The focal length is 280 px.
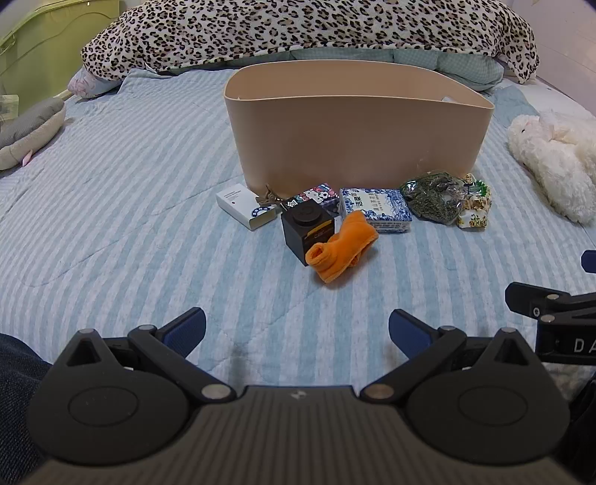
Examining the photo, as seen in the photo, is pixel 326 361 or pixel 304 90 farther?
pixel 304 90

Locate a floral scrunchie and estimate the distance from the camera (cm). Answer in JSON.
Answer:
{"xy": [475, 205], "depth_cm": 25.7}

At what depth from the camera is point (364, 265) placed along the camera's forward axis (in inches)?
9.15

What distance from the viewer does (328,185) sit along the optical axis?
0.868 ft

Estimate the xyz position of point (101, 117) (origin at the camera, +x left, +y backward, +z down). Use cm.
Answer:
(48.7, -50.1, -31.0)

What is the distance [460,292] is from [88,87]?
3.756 ft

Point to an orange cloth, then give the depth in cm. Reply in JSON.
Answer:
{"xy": [341, 246], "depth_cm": 20.3}

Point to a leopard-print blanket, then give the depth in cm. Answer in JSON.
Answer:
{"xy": [298, 33], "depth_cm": 60.3}

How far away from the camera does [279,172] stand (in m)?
0.260

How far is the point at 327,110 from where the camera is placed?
0.691 feet

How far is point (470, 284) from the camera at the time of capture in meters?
0.216

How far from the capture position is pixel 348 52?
2.112 ft

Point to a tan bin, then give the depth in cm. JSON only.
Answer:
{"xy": [357, 137], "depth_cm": 23.3}

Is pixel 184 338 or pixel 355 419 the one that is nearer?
pixel 355 419

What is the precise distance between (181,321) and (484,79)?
98.6 centimetres

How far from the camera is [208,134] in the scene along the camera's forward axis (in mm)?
395

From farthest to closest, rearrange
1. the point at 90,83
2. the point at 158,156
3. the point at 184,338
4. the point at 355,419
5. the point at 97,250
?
the point at 90,83 → the point at 158,156 → the point at 97,250 → the point at 184,338 → the point at 355,419

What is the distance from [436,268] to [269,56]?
2.427 feet

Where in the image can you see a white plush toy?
(555, 164)

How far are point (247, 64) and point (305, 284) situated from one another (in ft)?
2.438

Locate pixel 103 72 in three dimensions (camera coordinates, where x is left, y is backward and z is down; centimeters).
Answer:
(65.8, -62.2, -57.6)

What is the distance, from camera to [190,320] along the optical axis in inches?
4.92

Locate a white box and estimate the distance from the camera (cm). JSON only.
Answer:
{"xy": [245, 207], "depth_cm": 26.0}
